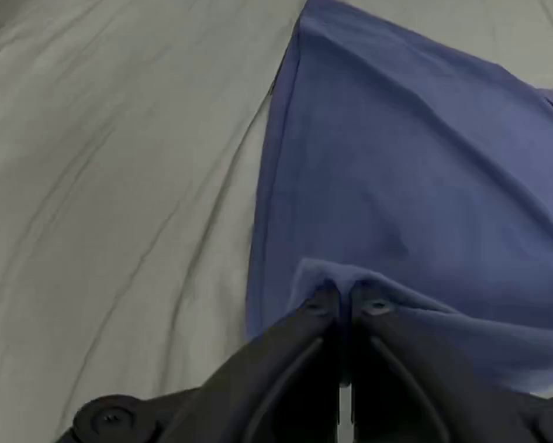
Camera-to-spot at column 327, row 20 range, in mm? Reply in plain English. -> The depth is 319 mm.
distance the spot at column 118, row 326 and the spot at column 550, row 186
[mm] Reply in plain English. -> Around 426 mm.
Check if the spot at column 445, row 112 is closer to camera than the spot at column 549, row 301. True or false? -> False.
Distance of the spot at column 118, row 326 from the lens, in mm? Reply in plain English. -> Roughly 202 mm.
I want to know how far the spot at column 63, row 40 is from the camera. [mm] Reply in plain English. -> 267 mm, roughly.
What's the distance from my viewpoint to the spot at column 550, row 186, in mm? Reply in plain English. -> About 285 mm from the camera.
